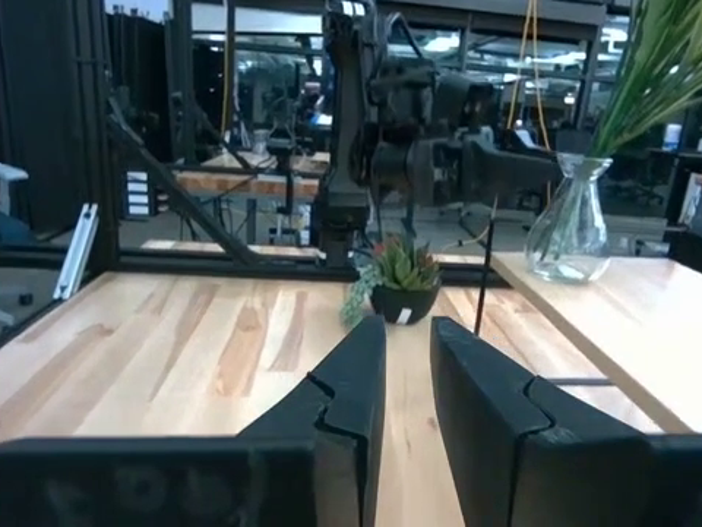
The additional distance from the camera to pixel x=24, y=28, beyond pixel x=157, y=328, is 88.7 inches.
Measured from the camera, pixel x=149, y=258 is 30.6 inches away.
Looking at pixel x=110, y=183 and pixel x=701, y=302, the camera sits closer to pixel x=701, y=302.
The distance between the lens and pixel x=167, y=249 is 32.3 inches.
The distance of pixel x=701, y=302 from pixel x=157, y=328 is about 22.0 inches.
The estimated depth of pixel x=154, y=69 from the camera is 137.3 inches.
